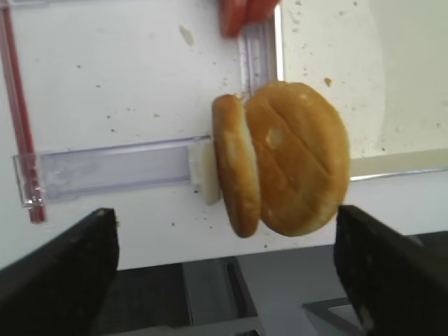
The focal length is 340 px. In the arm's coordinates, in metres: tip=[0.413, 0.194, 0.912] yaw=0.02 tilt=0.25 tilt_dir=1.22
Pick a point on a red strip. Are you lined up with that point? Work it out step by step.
Red strip: at (17, 105)
Where the gripper would land: (212, 178)
Gap right in the image ≈ -0.133 m
Gap up in the image ≈ 0.045 m
Image right, in the arm's axes = (cos(yaw), sin(yaw)) = (cos(0.02), sin(0.02)) = (1.000, 0.020)
Image up, in the arm's axes = (-sin(yaw), cos(yaw)) = (-0.020, 1.000)
Move = gap right × image right + gap up × image up = -0.133 × (1.000, 0.020) + 0.045 × (-0.020, 1.000) = (-0.134, 0.042) m
New position = tip + move = (0.413, 0.194) + (-0.134, 0.042) = (0.279, 0.236) m
Distance to move = √((-0.134)² + 0.042²) = 0.140 m
Lined up (within 0.02 m)? 0.140 ≥ 0.02, so no
